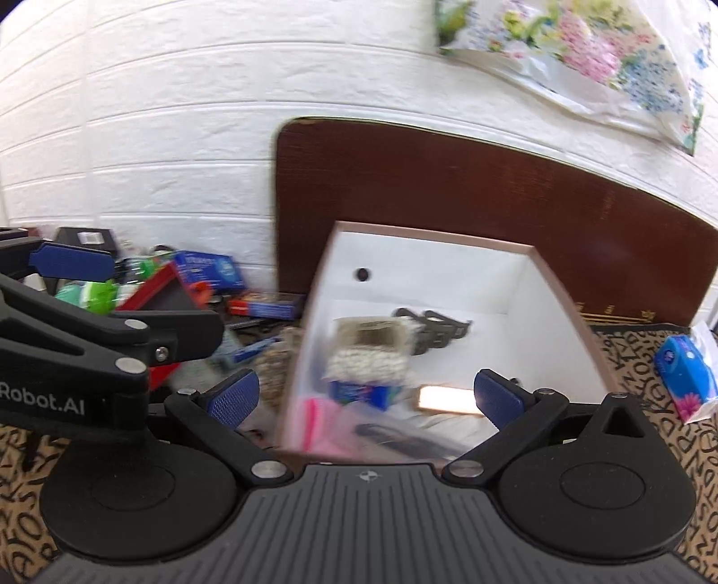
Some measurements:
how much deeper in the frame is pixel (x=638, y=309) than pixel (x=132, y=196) 8.4 cm
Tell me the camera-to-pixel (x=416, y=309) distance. 47.3 cm
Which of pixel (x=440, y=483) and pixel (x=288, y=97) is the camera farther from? Pixel (x=288, y=97)
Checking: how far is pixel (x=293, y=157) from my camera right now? 37.2 cm
